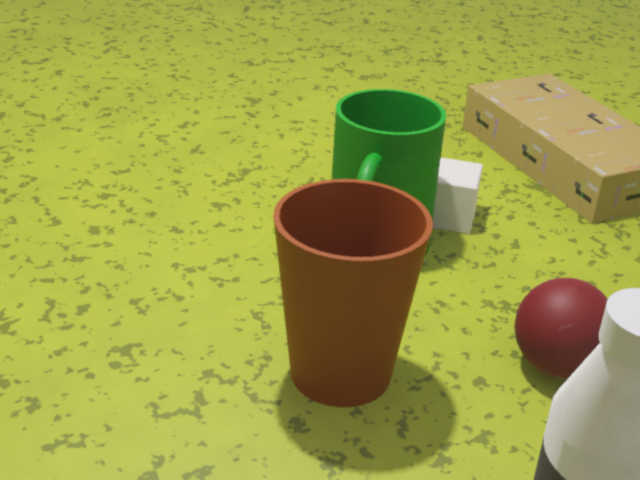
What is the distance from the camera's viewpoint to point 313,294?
456mm

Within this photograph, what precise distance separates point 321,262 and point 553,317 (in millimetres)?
141

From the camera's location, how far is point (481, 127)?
0.786 meters

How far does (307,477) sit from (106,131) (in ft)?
1.360

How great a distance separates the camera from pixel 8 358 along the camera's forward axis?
0.521m

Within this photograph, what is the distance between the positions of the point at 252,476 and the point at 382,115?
0.277 meters

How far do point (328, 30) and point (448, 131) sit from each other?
0.871 feet

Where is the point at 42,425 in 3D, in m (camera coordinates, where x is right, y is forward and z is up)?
(-0.143, 0.478, -0.095)

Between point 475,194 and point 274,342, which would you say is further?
point 475,194

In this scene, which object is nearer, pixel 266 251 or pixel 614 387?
pixel 614 387

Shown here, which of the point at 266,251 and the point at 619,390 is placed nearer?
the point at 619,390

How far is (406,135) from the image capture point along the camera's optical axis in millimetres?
565

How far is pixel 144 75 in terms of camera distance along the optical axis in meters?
0.878

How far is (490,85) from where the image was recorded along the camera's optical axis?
794mm

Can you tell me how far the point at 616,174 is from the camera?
66.5 cm

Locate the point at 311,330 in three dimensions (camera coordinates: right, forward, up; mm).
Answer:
(-4, 472, -46)

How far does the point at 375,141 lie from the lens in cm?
56.8
